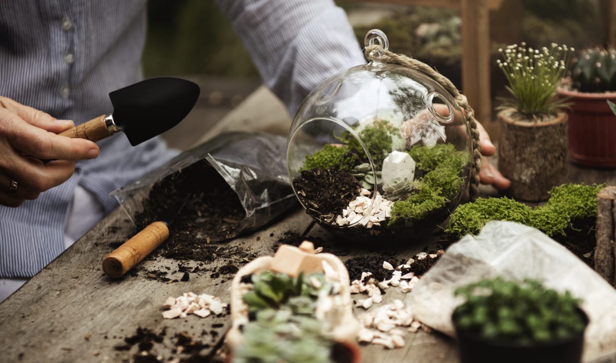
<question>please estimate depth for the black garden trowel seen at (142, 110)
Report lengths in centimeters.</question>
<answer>~86.6 cm</answer>
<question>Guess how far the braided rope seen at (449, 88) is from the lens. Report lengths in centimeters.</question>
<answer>~91.7 cm</answer>
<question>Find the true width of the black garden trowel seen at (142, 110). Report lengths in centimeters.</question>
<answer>~5.9 cm</answer>
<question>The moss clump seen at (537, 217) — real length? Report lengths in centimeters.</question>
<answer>~15.1 cm</answer>
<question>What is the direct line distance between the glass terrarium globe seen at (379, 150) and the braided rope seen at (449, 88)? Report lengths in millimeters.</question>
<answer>~127 mm</answer>
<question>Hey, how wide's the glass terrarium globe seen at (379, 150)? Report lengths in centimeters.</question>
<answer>~20.6 cm</answer>
